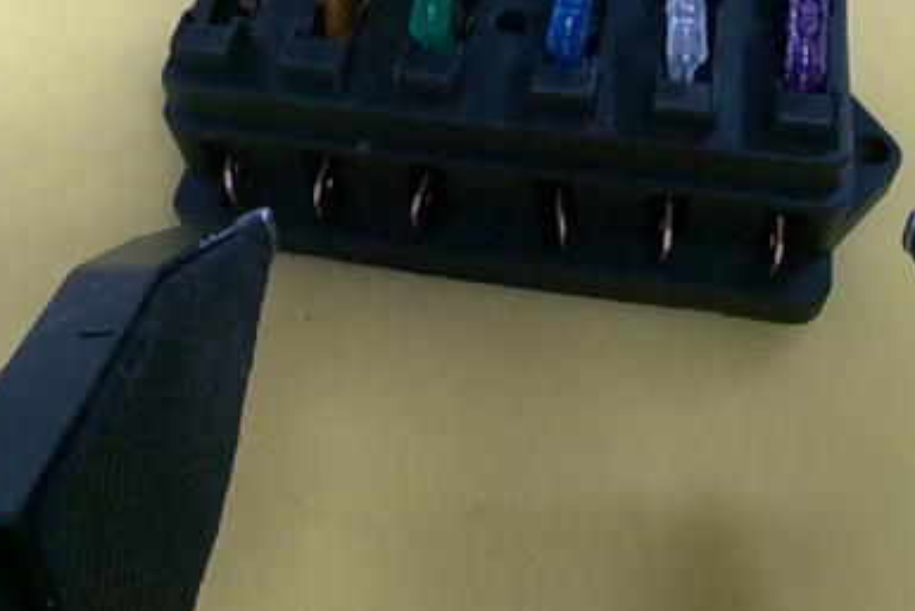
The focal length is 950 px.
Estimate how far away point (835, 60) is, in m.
0.124
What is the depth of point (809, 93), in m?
0.118
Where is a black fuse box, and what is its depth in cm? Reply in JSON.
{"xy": [486, 162], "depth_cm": 12.3}
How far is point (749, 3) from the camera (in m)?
0.131
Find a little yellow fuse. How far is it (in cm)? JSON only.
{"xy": [433, 15], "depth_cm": 12.2}
